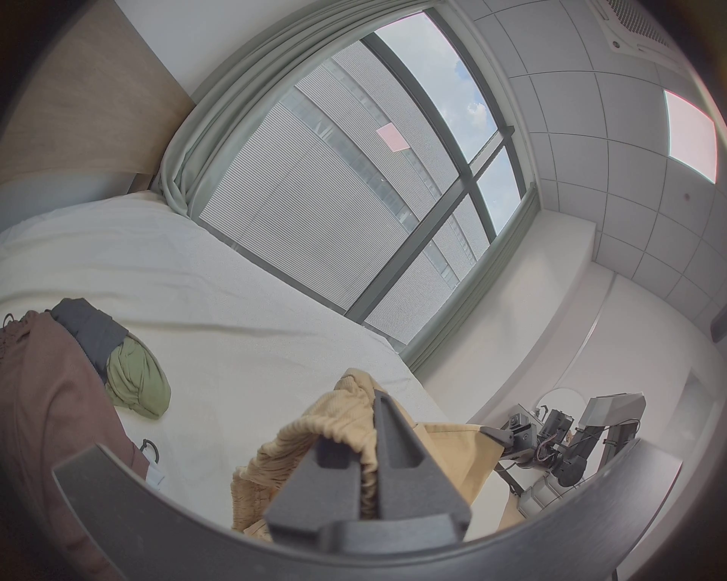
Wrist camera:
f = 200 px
[request] Please tell me the depth of point column 211, row 241 as seen from the camera.
[reply] 799 millimeters
[request] Between point column 372, row 352 and point column 376, row 337, which is nearer the lens?
[reply] point column 372, row 352
[request] Depth reading at point column 354, row 342?
[reply] 1111 millimeters
[request] Quick one: depth of point column 518, row 145?
[reply] 1500 millimeters
